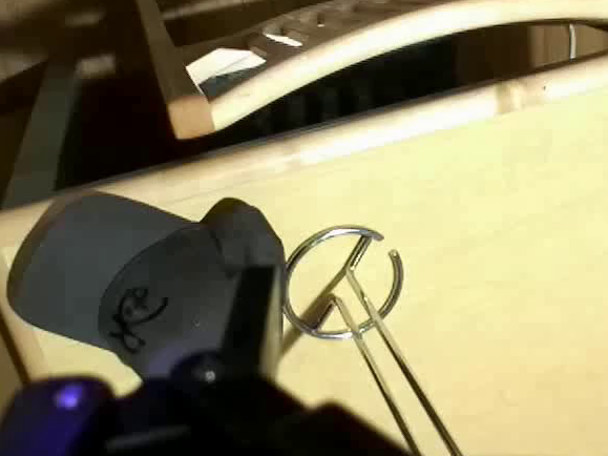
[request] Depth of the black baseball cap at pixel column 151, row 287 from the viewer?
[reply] 67 cm
